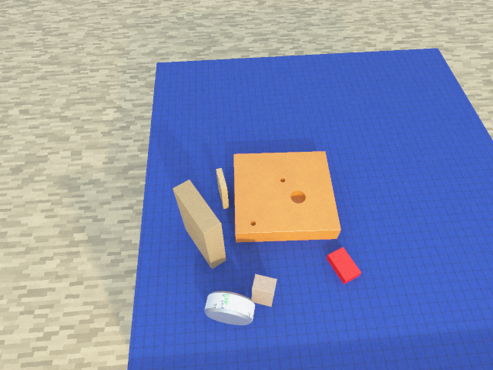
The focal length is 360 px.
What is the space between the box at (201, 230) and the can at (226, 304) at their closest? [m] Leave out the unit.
0.063
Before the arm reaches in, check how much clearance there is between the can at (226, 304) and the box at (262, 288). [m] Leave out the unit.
0.012
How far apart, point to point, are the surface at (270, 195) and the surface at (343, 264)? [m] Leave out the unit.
0.201
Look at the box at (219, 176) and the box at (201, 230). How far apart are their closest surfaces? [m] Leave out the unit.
0.059
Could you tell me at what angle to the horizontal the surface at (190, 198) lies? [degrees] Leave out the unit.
0
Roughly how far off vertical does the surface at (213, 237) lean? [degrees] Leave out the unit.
0
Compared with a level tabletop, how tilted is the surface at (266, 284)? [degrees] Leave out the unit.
0
